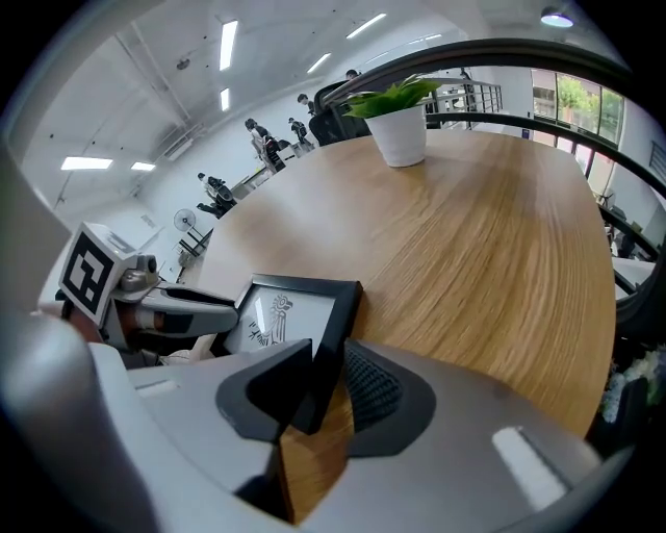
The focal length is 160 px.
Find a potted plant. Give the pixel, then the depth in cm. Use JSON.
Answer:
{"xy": [401, 129], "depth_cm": 18.7}

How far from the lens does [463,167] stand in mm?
177

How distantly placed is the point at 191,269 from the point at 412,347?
5.078 metres

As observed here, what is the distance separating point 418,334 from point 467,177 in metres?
0.221

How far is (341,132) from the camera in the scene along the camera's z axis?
0.760 m

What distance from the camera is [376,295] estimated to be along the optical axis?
12.3 centimetres

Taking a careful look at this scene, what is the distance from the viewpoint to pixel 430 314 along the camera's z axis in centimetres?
9.5

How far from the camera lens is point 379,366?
0.068 metres

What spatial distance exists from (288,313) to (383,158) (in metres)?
0.368

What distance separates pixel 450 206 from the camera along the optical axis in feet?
0.473

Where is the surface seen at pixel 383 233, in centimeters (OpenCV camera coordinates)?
(5.5, -3.2, 16.2)

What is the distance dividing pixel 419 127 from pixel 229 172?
6.044 metres

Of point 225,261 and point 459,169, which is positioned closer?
point 459,169

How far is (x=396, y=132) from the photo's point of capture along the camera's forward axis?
0.194 m

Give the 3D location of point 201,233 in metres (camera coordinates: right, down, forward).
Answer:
(-4.603, -1.039, 4.548)

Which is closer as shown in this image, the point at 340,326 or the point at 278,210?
the point at 340,326

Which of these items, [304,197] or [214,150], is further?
[214,150]

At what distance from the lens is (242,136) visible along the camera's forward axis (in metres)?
3.847
